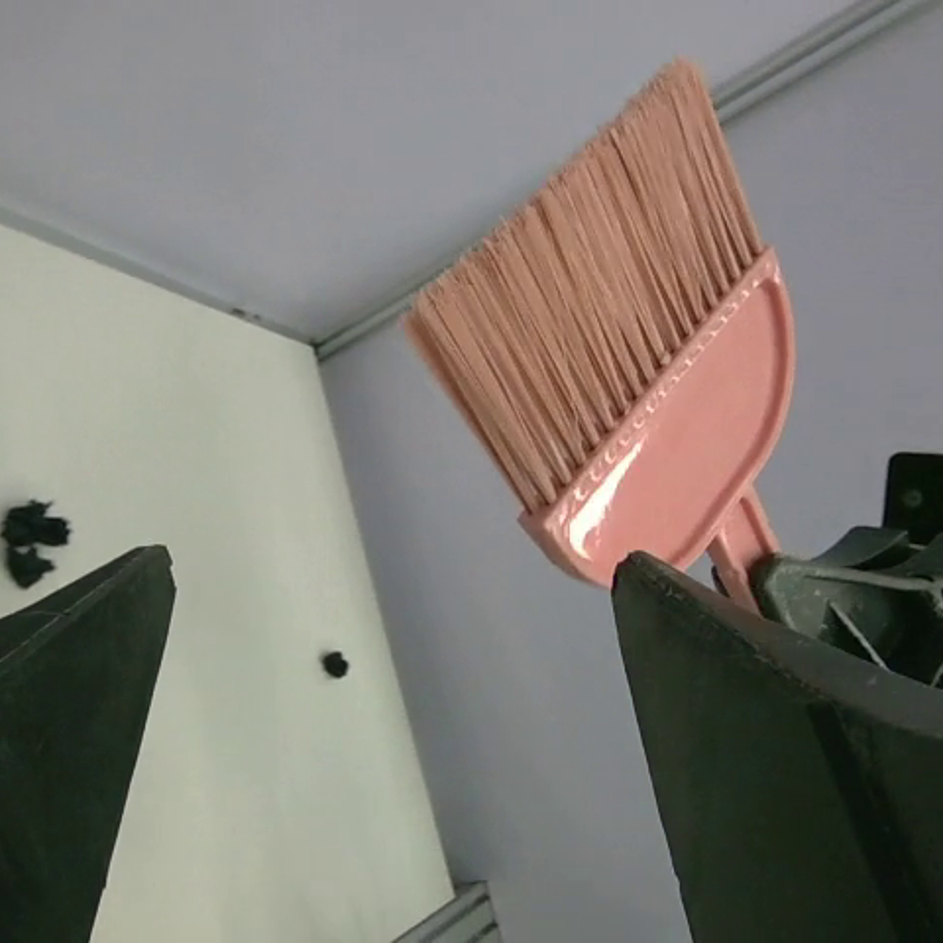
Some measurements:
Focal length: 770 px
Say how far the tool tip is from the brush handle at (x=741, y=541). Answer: 14.3 cm
